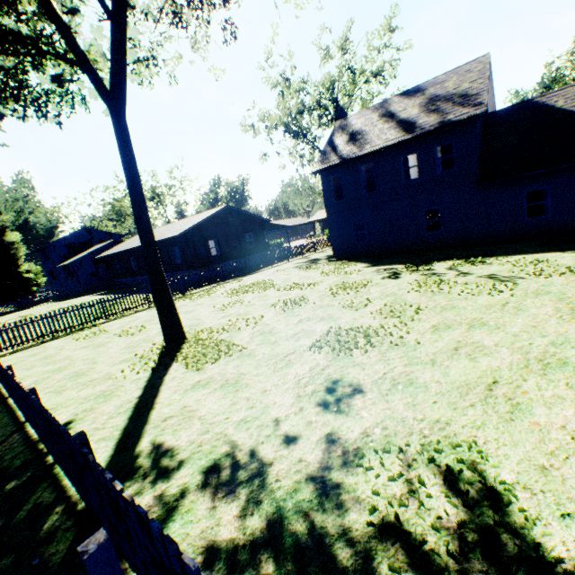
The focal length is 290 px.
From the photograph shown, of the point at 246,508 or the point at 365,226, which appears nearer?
the point at 246,508

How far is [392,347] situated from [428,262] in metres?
9.55

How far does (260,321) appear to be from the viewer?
10.2 metres

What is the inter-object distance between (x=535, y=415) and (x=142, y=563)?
4.59m

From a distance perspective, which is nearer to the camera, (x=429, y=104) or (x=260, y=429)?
(x=260, y=429)

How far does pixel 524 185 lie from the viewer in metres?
15.2

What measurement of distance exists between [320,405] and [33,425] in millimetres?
5365

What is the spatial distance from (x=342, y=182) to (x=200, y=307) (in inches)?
546

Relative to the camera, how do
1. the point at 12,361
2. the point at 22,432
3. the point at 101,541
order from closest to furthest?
the point at 101,541
the point at 22,432
the point at 12,361

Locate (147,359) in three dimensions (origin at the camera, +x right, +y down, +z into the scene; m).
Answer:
(-4.16, 2.15, 8.56)

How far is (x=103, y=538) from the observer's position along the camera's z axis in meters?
1.73

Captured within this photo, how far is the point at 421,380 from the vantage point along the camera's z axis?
487cm

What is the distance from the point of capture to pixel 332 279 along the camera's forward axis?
14984 mm

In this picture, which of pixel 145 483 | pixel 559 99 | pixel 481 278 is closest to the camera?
pixel 145 483

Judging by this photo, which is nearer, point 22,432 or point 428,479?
point 428,479

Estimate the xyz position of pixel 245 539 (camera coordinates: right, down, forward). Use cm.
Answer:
(-41, 250, 286)

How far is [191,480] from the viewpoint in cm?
373

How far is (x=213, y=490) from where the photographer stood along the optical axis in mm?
3512

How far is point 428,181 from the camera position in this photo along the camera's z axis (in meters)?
17.8

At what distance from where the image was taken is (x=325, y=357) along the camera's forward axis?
6430mm

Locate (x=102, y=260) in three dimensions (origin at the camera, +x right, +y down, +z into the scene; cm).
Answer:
(-2693, -400, 4194)

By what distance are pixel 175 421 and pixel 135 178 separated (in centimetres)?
689

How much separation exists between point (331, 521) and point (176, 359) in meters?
6.21
